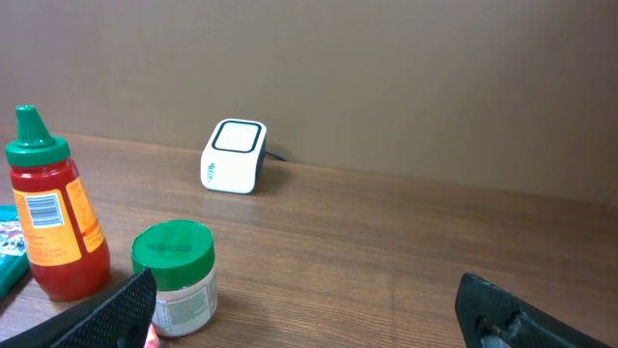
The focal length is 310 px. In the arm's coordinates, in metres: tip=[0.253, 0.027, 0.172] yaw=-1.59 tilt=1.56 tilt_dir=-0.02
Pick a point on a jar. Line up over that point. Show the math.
Jar: at (172, 249)
Where the gripper would land: below the image
Gap right in the image ≈ -0.100 m
Gap up in the image ≈ 0.131 m
Image right, in the arm's axes = (cos(yaw), sin(yaw)) = (cos(-1.59), sin(-1.59)) = (-0.019, -1.000)
Image up, in the arm's axes = (-sin(yaw), cos(yaw)) = (1.000, -0.019)
Move = gap right × image right + gap up × image up = -0.100 × (-0.019, -1.000) + 0.131 × (1.000, -0.019) = (0.133, 0.098) m
New position = tip + move = (0.253, 0.027) + (0.133, 0.098) = (0.386, 0.125) m
Distance to move = √(0.133² + 0.098²) = 0.165 m
Lined up already (within 0.02 m)? 0.165 ≥ 0.02, so no
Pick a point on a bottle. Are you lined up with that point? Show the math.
Bottle: at (68, 251)
Where the gripper would land: below the image
Gap right in the image ≈ -0.199 m
Gap up in the image ≈ 0.144 m
Image right, in the arm's axes = (cos(yaw), sin(yaw)) = (cos(-1.59), sin(-1.59)) = (-0.019, -1.000)
Image up, in the arm's axes = (-sin(yaw), cos(yaw)) = (1.000, -0.019)
Move = gap right × image right + gap up × image up = -0.199 × (-0.019, -1.000) + 0.144 × (1.000, -0.019) = (0.148, 0.196) m
New position = tip + move = (0.253, 0.027) + (0.148, 0.196) = (0.401, 0.223) m
Distance to move = √(0.148² + 0.196²) = 0.246 m
Lined up (within 0.02 m)? 0.246 ≥ 0.02, so no
